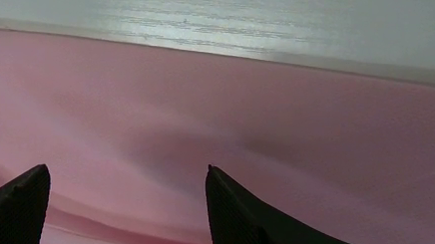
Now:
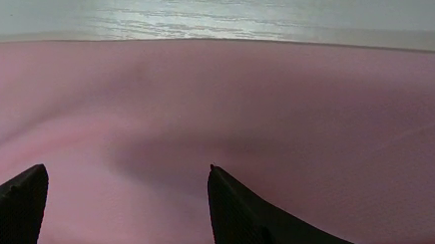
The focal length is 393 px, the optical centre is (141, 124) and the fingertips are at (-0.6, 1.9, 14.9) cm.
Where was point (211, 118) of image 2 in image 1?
[219, 119]
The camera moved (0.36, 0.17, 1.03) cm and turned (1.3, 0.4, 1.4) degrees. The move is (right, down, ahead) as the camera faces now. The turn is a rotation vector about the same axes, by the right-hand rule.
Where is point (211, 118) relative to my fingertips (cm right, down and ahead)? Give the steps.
Same point in image 1: (219, 119)
Lens distortion: small
Without the rotation = (219, 119) rotated by (-1.3, -0.4, -1.4) degrees = (216, 126)
Shift in y = 126 − 118 = 8 px, too small to triangulate
Estimated depth ≈ 15.4 cm
Right of the camera = (x − centre x) × depth / focal length = (211 − 141) × 15.4 / 393 = 2.7 cm
Down from the camera = (y − centre y) × depth / focal length = (118 − 124) × 15.4 / 393 = -0.2 cm
From the fingertips = (right, down, depth) − fingertips = (2.7, -0.2, 15.4) − (-0.6, 1.9, 14.9) = (3.3, -2.1, 0.5) cm
Is that point where the fingertips would close? no
